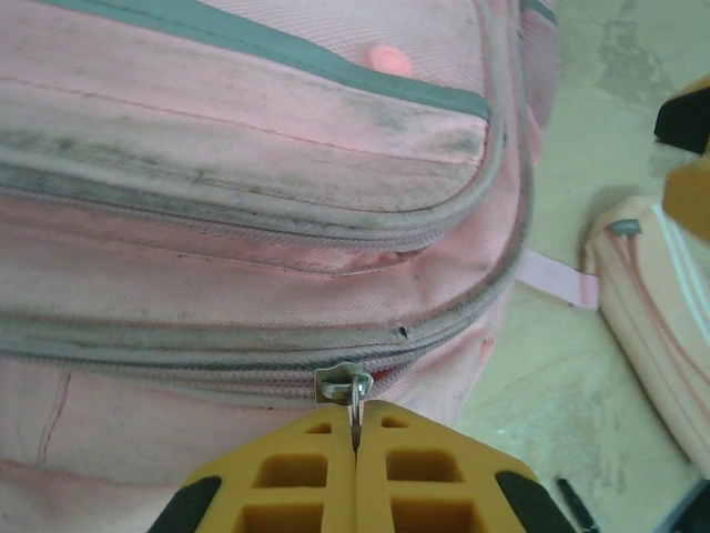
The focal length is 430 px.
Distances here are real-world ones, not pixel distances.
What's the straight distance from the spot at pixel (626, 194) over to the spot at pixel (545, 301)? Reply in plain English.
approx 13.3 centimeters

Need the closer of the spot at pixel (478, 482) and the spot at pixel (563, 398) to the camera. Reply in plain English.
The nearer one is the spot at pixel (478, 482).

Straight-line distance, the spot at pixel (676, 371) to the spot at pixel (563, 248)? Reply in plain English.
roughly 12.8 centimeters

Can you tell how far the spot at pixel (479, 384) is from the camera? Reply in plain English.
About 26.8 centimeters from the camera.

